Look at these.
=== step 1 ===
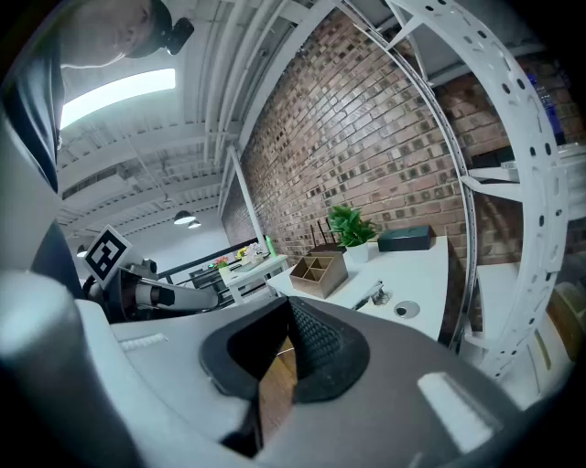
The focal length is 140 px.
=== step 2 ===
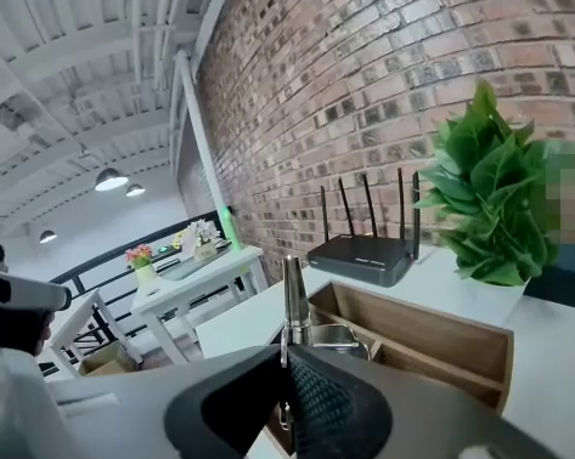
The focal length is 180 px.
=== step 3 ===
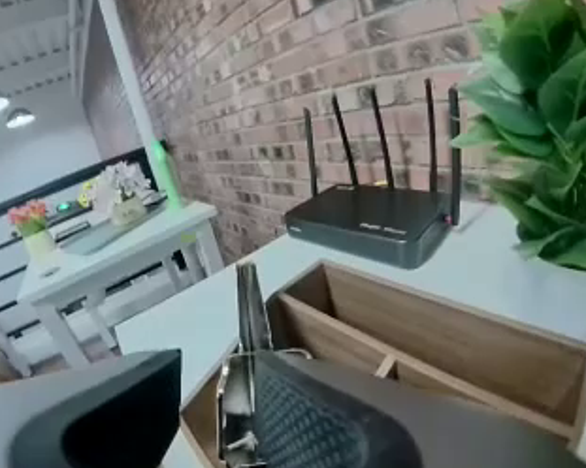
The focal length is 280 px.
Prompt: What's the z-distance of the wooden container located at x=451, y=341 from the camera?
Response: approx. 0.173 m

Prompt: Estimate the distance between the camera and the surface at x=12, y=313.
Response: approx. 1.259 m

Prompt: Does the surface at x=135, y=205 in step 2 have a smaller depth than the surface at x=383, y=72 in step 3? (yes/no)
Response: no

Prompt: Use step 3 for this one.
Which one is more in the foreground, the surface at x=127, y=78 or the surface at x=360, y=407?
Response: the surface at x=360, y=407

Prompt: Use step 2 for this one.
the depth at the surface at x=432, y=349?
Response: approx. 0.122 m

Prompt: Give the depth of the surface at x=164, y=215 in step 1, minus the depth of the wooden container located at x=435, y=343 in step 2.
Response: 3.374 m

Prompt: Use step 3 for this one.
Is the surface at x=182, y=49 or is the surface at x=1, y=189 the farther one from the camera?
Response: the surface at x=1, y=189

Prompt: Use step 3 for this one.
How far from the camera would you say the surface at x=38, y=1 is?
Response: approx. 1.569 m

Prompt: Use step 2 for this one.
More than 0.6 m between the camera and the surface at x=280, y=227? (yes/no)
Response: yes

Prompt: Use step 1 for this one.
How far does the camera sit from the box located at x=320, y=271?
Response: approx. 0.496 m

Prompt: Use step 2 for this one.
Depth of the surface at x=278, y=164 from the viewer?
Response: approx. 0.912 m

